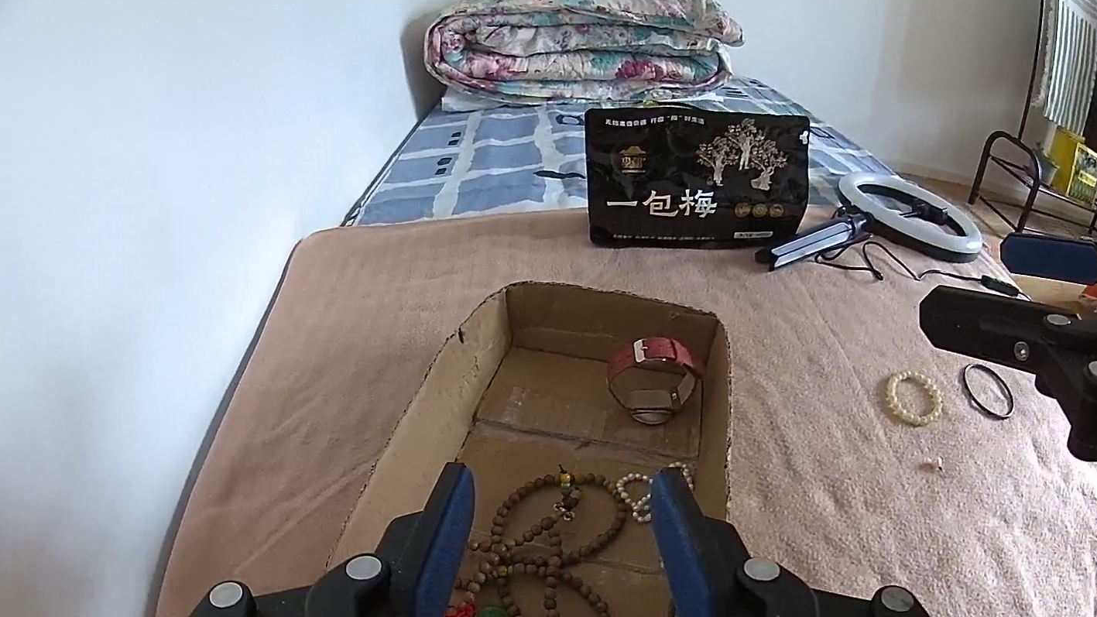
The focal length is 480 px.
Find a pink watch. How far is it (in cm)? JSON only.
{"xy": [658, 370], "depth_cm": 29.1}
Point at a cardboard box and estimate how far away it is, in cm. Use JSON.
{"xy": [432, 402], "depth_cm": 28.5}
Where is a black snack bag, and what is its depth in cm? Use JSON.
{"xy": [699, 181], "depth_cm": 44.4}
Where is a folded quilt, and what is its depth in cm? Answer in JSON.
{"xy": [579, 42], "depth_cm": 91.5}
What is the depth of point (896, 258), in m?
0.465
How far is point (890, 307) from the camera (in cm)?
41.2
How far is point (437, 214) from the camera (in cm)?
60.3
